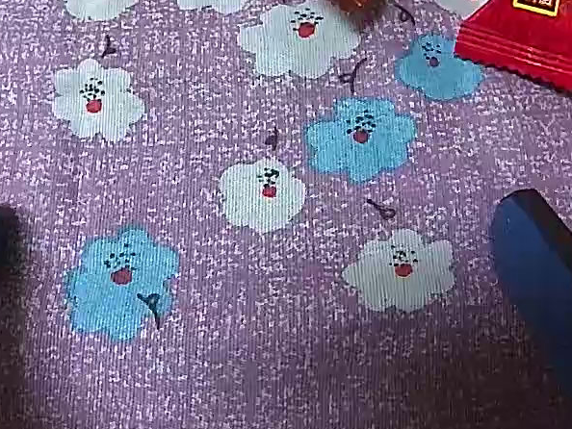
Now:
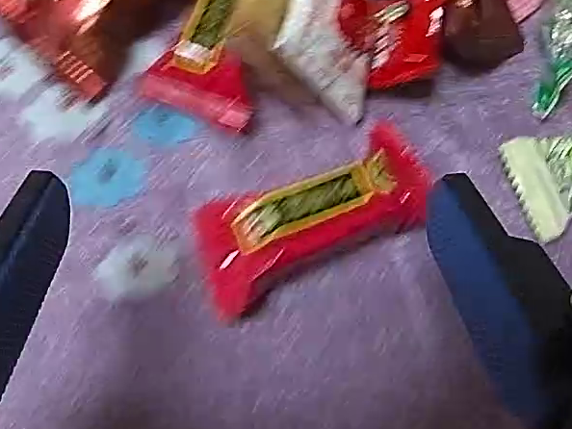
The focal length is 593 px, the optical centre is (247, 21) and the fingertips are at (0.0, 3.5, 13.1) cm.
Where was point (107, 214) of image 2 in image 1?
[360, 183]
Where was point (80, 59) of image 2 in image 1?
out of view
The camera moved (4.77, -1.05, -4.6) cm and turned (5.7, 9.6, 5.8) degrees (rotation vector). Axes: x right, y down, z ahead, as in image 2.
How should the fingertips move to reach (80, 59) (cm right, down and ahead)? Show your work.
Same point in image 1: out of view, so can't triangulate
Estimated depth: about 17.8 cm
Right of the camera: about -5.2 cm
Down from the camera: about 1.2 cm
From the fingertips = (right, down, depth) - fingertips = (-5.2, 1.2, 17.8) - (0.0, 3.5, 13.1) = (-5.2, -2.3, 4.7) cm
Between the fingers? no
